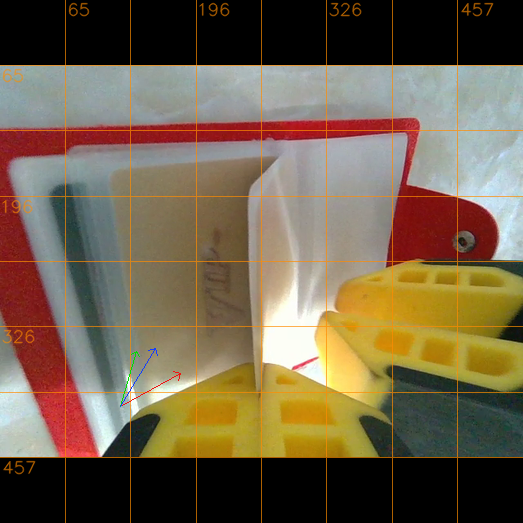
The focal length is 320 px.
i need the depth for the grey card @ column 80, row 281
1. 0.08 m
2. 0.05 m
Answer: 1.
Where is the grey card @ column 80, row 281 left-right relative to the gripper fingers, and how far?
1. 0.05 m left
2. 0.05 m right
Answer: 1.
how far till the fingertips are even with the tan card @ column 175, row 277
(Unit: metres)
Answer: 0.02 m
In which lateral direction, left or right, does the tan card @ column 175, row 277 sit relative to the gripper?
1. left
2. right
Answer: 1.
